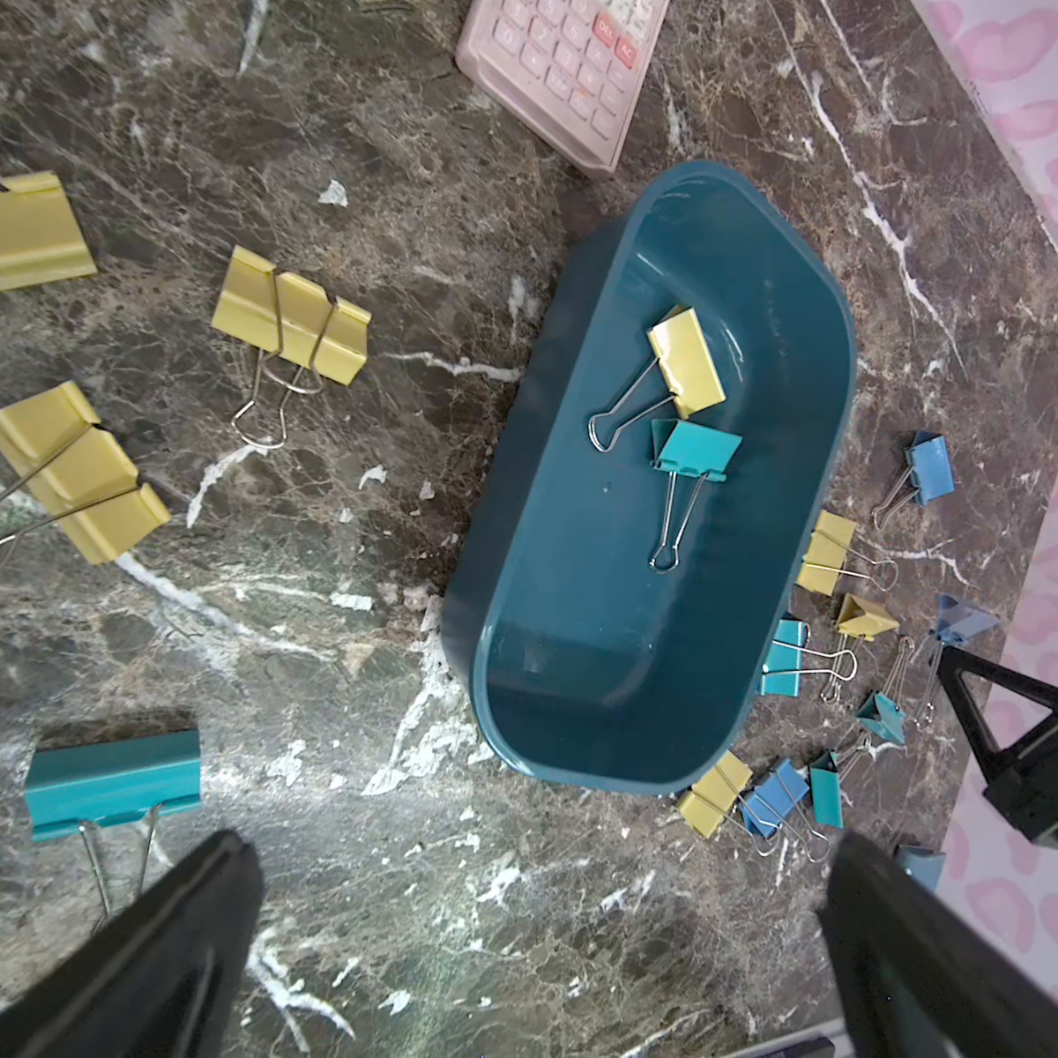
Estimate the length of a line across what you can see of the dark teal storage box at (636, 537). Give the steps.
Real size: about 24.4 cm
Edge pixels: (553, 780), (756, 191)
Size in pixels = sqrt((756 - 553)^2 + (780 - 191)^2) = 623 px
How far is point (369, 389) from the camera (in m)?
0.244
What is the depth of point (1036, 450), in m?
0.583
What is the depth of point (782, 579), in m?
0.301
